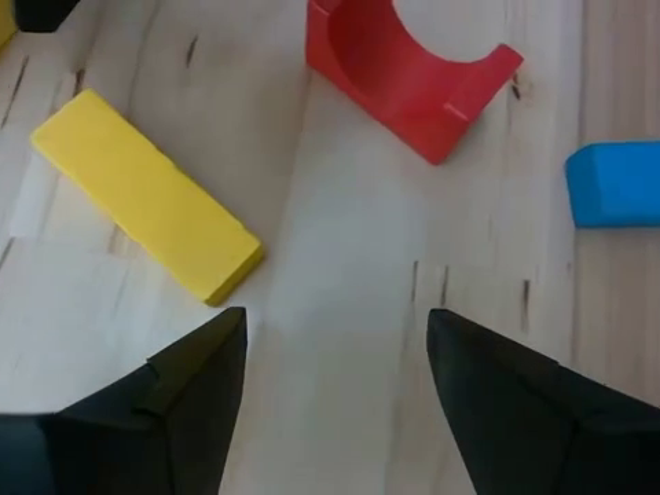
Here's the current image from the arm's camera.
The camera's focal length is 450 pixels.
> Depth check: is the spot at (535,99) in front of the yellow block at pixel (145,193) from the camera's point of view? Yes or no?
no
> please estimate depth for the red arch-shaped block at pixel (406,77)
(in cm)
Around 14.8 cm.
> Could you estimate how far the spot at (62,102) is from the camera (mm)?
It's 147 mm away.
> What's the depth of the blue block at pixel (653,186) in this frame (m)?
Roughly 0.145 m.
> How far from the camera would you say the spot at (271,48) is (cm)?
Depth: 16.0 cm.
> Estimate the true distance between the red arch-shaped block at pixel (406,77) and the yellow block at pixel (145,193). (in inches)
They're about 3.6 in apart.
